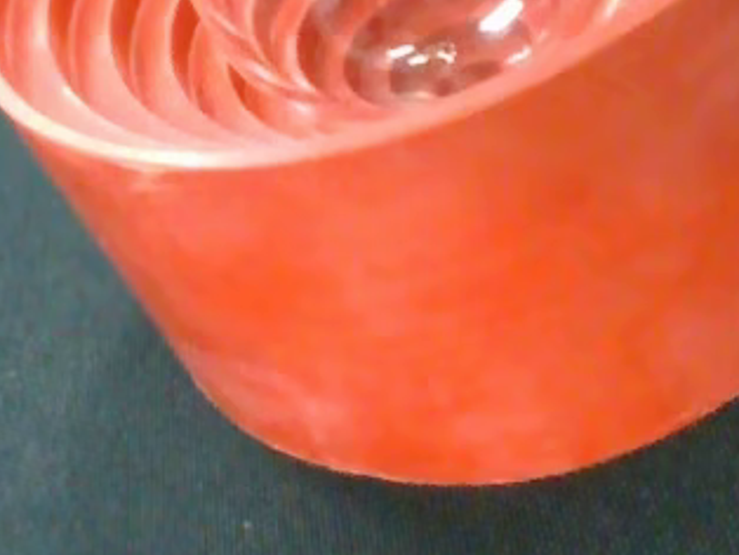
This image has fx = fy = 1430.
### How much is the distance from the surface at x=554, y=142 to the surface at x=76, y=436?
About 83 mm

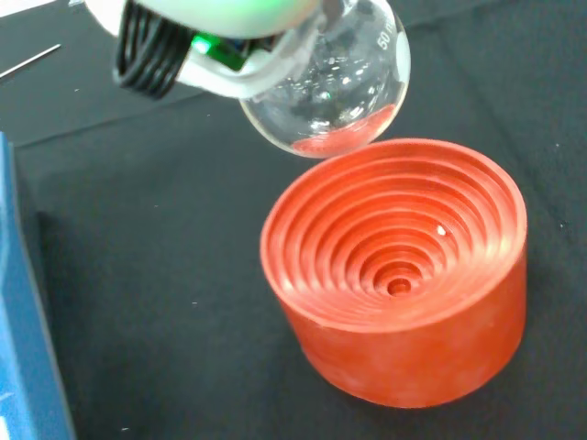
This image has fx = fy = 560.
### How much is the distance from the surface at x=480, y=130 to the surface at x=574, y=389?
About 149 mm

